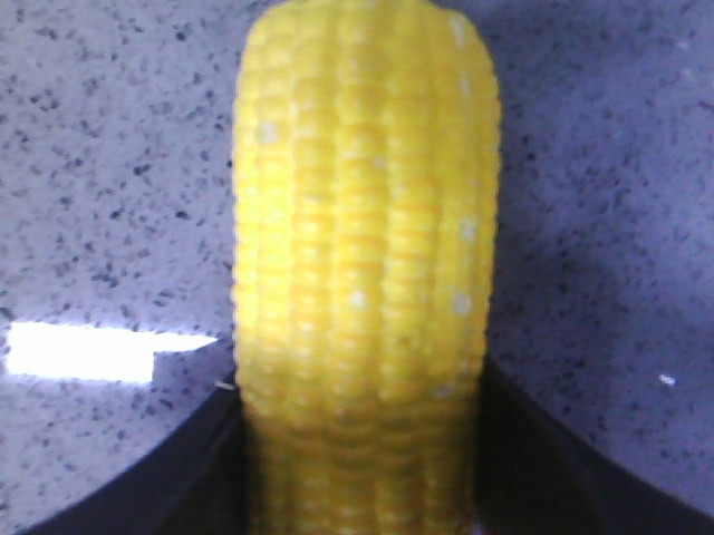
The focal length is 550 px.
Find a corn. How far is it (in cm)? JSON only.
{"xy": [368, 110], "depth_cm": 8.4}
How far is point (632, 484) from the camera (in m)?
0.07
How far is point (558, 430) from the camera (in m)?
0.08
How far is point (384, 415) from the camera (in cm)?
8.8
